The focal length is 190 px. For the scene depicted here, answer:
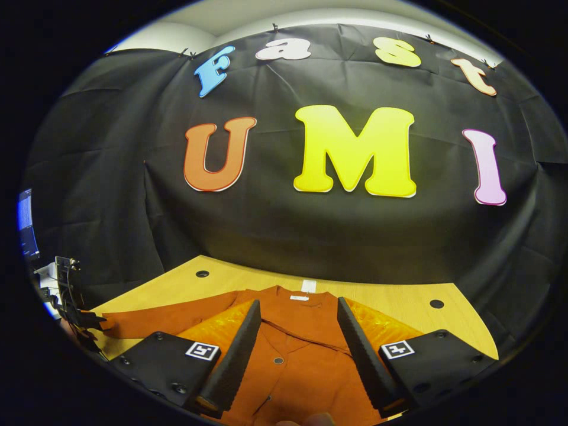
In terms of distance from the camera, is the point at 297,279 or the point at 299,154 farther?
the point at 297,279

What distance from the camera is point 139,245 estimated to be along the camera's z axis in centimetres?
69.7

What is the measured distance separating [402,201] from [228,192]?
21.97 inches

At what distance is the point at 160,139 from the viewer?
69.5 centimetres

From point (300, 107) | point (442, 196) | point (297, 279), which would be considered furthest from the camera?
point (297, 279)

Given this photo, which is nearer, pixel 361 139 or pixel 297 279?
pixel 361 139

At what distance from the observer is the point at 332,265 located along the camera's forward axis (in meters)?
0.613

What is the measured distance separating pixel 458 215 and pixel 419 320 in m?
0.387

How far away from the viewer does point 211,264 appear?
30.05 inches

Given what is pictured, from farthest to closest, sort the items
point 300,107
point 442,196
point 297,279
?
point 297,279, point 300,107, point 442,196

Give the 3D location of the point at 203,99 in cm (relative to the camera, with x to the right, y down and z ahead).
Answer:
(-35.3, -54.5, 61.9)

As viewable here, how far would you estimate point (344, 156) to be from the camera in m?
0.507

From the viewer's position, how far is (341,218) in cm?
54.1

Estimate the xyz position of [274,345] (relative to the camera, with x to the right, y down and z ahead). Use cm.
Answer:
(-3.0, 33.5, 32.6)

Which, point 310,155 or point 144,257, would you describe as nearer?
point 310,155

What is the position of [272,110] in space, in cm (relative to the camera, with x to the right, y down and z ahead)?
(-4.6, -39.1, 55.3)

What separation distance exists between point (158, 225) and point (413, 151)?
108.3 cm

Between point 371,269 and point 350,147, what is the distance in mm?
457

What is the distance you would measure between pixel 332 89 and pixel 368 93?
11.9cm

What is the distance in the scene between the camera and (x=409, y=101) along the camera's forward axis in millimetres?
418

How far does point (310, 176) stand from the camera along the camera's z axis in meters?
0.549

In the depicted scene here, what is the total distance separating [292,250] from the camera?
0.636 m

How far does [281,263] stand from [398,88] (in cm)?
84.7
